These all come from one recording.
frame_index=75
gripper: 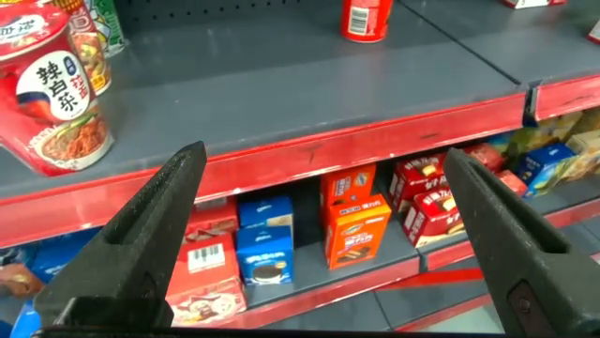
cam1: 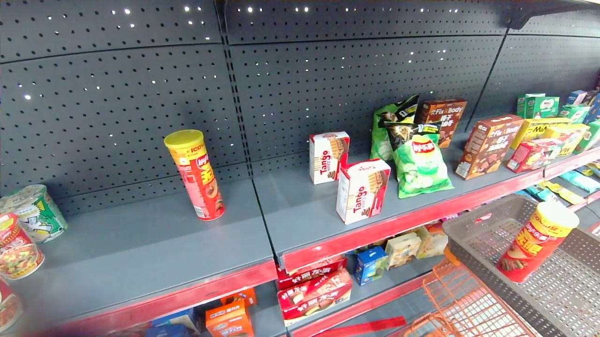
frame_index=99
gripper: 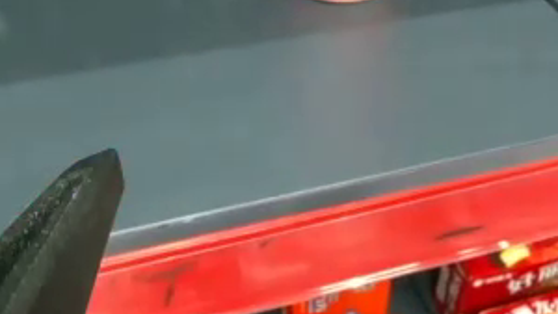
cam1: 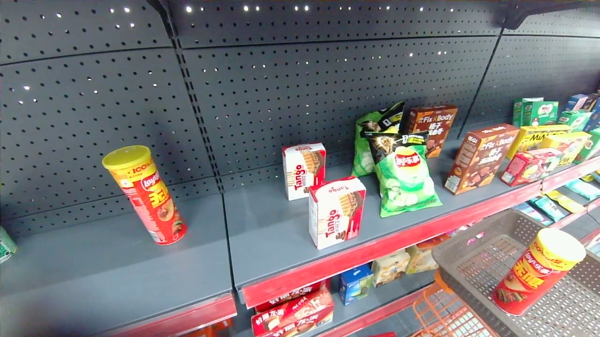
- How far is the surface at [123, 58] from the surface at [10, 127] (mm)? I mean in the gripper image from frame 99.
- 73 millimeters
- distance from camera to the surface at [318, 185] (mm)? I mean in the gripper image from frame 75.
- 782 millimeters
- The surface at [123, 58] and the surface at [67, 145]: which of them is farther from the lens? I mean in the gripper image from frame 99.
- The surface at [123, 58]
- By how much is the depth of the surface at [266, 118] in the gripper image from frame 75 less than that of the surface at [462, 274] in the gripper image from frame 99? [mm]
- 298 millimeters
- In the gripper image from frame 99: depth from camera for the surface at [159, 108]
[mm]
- 318 millimeters
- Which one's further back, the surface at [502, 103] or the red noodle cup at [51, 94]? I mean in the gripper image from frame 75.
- The surface at [502, 103]
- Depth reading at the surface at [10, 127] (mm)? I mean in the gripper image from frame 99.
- 311 millimeters
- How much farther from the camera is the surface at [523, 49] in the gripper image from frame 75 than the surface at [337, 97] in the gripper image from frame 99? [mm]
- 95 millimeters
